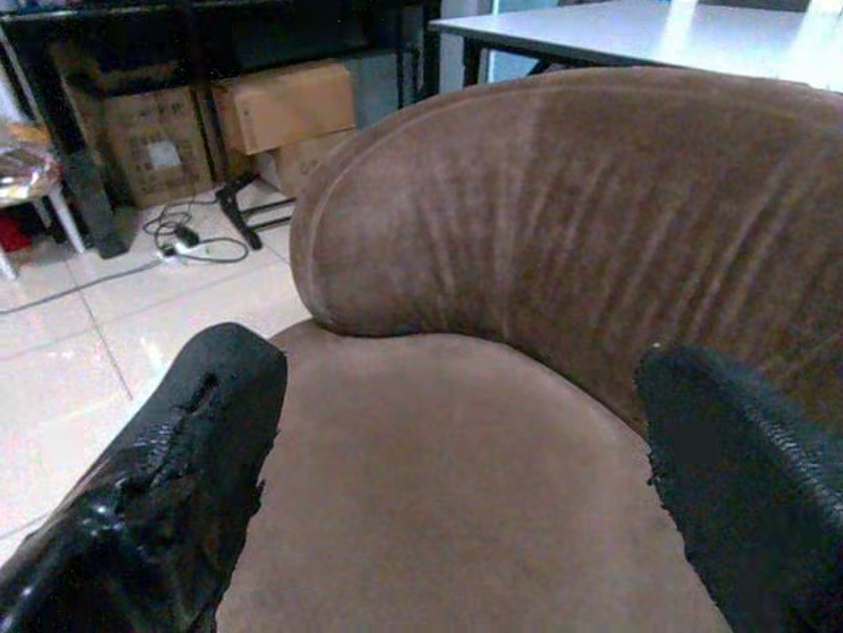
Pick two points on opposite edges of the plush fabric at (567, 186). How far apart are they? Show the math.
Physical size: about 39.8 cm
Edges: (567, 71), (567, 376)
Size in pixels = 376 - 71 = 305 px
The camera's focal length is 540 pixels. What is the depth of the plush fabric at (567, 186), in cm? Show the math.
Distance from the camera = focal length * physical size / size in pixels = 540 * 39.8 / 305 = 70.5 cm
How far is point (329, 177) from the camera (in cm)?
72.4
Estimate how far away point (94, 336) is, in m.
1.39
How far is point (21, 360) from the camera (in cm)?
131.7
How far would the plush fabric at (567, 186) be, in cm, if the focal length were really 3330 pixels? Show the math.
Distance from the camera = focal length * physical size / size in pixels = 3330 * 39.8 / 305 = 434.5 cm
